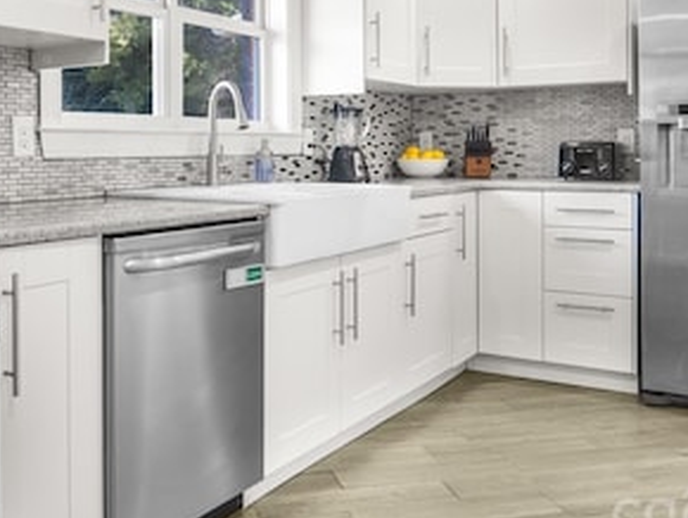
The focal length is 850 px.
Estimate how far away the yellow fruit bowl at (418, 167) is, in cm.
431.6
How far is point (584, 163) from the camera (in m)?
4.090
